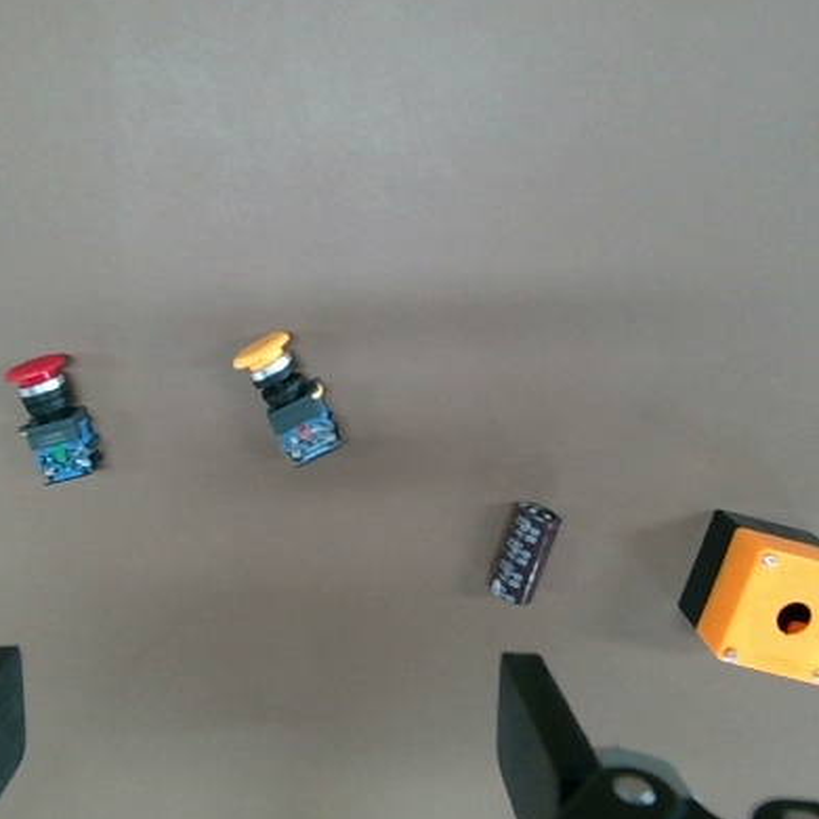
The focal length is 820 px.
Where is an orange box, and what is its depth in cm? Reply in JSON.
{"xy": [778, 597], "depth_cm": 48.5}
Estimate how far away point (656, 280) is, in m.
0.507
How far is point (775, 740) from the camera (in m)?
0.576
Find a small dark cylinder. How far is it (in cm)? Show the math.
Pixel: (526, 551)
Endpoints: (507, 602), (540, 504)
Span in pixels = √((540 - 507)² + (602 - 504)²) = 103 px
Real span ≈ 6.8 cm
Distance = focal length × real span / span in pixels = 820 × 6.8 / 103 = 54.1 cm
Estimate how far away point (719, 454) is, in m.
0.530
